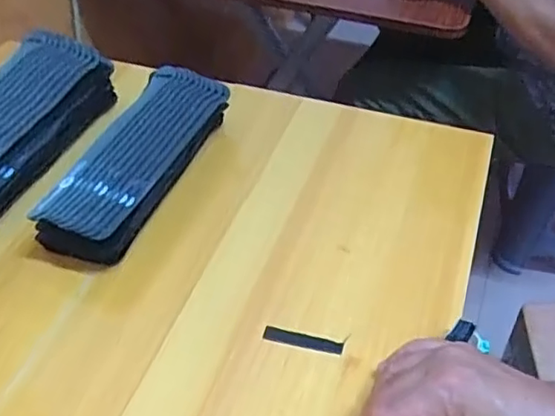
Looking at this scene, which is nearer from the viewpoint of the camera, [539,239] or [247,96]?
[247,96]

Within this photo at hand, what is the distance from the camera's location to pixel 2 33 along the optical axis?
796mm

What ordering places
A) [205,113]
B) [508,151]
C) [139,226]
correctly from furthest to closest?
[508,151] → [205,113] → [139,226]

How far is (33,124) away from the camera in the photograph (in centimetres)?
56.6

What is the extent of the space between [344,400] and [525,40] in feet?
1.62

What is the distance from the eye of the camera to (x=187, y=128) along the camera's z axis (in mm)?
556

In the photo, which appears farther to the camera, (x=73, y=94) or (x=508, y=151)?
(x=508, y=151)

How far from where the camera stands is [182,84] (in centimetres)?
58.2

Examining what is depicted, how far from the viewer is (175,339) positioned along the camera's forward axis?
47.6 centimetres

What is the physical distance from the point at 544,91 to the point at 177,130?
47.6cm

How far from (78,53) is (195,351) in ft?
1.03

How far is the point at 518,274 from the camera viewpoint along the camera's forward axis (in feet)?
3.49

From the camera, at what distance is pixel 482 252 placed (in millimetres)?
1056

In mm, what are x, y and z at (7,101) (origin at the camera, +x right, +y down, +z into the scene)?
(-239, -97, 573)

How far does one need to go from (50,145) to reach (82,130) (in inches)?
1.87

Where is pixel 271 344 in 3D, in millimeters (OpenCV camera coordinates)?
(-3, 102, 456)

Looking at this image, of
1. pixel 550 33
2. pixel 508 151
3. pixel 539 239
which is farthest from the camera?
pixel 539 239

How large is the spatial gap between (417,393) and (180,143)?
1.022 feet

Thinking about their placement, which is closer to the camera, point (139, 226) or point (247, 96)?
point (139, 226)

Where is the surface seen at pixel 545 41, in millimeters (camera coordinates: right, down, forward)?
(315, -196, 649)

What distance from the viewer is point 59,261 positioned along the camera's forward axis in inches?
20.80

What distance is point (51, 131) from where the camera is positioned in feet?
1.91
